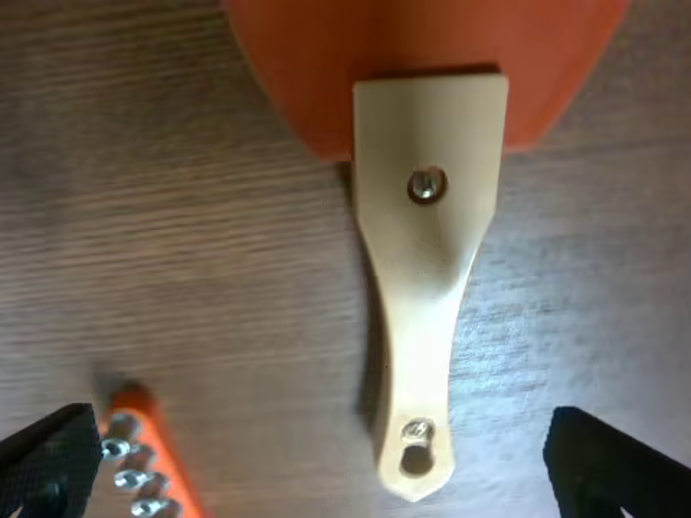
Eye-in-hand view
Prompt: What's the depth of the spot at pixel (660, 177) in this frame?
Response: around 13.4 cm

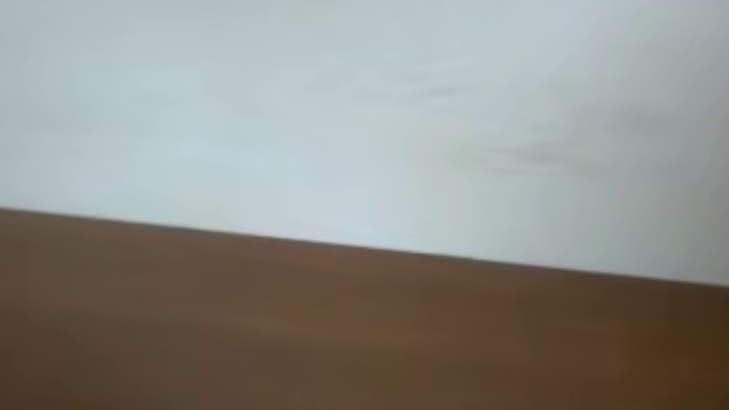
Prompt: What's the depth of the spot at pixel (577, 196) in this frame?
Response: around 70.6 cm

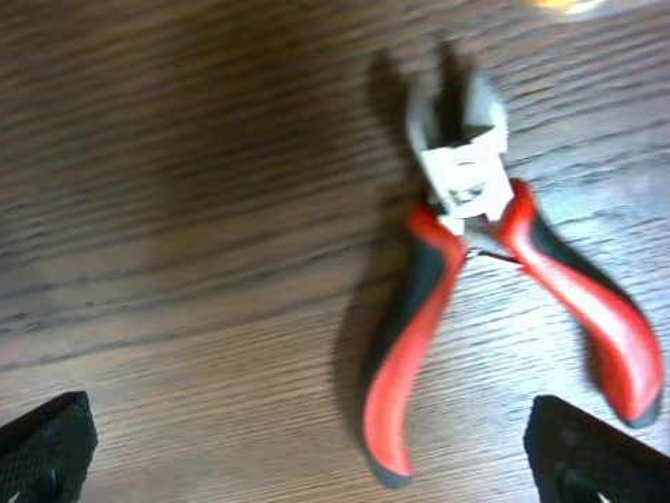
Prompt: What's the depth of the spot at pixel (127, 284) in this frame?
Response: around 10.5 cm

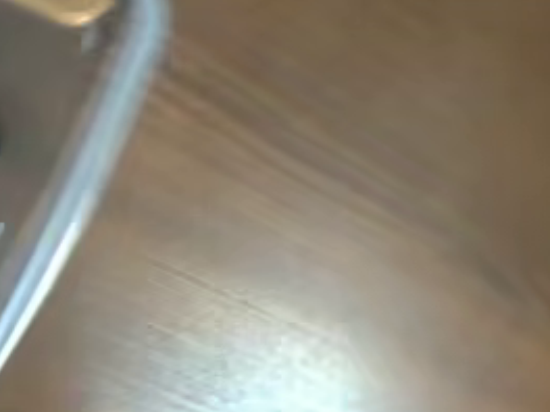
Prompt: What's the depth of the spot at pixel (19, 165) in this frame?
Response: around 32.4 cm

